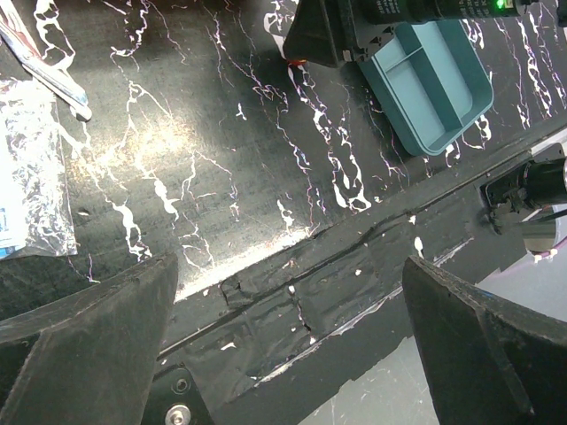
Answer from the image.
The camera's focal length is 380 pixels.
<question>how far past the spot at (186, 301) is the spot at (391, 390), depth-wise
Answer in a sentence.</question>
<answer>It's 80 mm farther away.</answer>
<question>how far past the spot at (198, 212) is the spot at (539, 47), depth-wise
Answer in a sentence.</question>
<answer>It's 247 mm farther away.</answer>
<question>how far past the spot at (120, 116) is the spot at (368, 69), depth-wise
Answer in a sentence.</question>
<answer>It's 98 mm farther away.</answer>
<question>What's the depth to the spot at (253, 353)? Tell me briefly.</question>
<answer>340 mm, roughly.</answer>
<question>Please give distance of the spot at (253, 353) from the spot at (120, 116). Answer in a sentence.</question>
<answer>My estimate is 228 mm.</answer>
